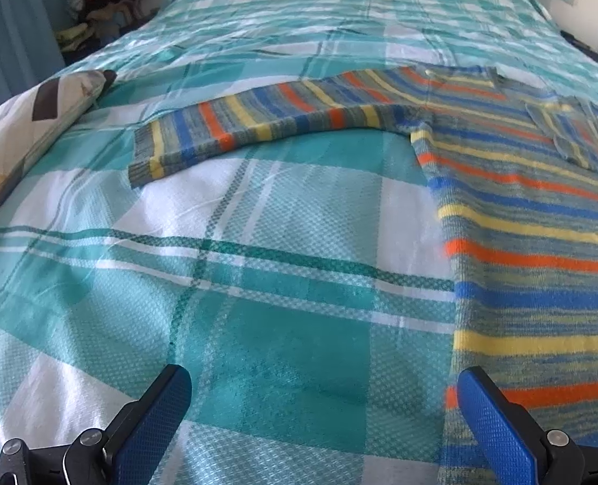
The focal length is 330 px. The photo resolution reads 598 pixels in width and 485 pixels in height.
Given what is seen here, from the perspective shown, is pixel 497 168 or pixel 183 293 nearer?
pixel 183 293

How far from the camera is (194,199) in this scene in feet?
0.648

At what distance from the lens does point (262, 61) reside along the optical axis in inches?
14.35

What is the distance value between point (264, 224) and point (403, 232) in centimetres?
7.5

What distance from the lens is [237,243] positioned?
0.169m

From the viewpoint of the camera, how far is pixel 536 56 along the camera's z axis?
486mm

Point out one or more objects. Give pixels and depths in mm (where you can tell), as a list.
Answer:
- teal-and-white checked bedspread (232,264): 160 mm
- striped knit sweater (564,222): 164 mm
- patterned pillow (37,122)

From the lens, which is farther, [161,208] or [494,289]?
[161,208]

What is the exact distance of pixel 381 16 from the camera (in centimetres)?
66.5

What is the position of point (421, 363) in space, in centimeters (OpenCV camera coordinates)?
(4.9, 4.8, 11.8)

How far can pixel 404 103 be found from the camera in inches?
10.27

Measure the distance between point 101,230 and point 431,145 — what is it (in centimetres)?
23.7

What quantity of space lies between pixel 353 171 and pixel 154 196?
5.27 inches

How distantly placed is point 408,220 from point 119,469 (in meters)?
0.171

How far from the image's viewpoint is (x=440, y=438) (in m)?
0.095

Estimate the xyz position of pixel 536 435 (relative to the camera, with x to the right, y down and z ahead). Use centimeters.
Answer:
(5.8, 4.7, 5.3)

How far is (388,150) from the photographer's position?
0.220 metres

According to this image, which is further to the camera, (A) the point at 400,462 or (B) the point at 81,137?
(B) the point at 81,137
